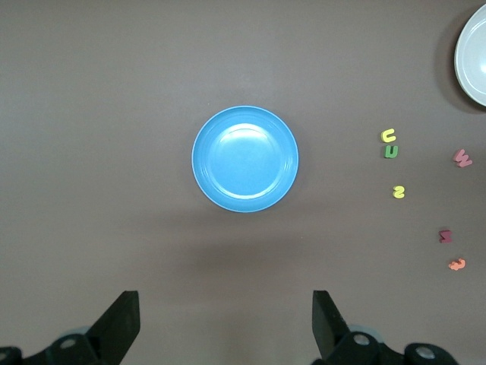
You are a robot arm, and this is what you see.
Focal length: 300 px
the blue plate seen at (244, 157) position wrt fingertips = right by 0.009 m, up by 0.080 m and forward by 0.407 m
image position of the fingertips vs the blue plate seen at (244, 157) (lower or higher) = lower
